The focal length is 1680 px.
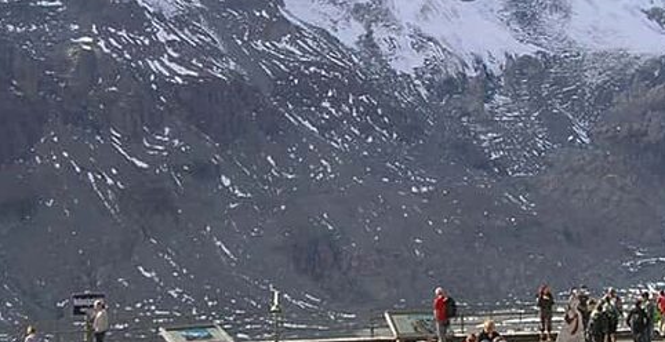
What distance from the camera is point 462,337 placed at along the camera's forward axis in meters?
41.8

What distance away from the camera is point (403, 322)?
43027 millimetres

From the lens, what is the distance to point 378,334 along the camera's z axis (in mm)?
52592

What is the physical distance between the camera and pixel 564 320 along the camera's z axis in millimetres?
43687

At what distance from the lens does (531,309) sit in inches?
1958

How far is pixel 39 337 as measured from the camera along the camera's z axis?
33.9 metres

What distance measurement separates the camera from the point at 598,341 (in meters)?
40.3

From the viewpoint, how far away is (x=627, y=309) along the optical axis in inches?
2249
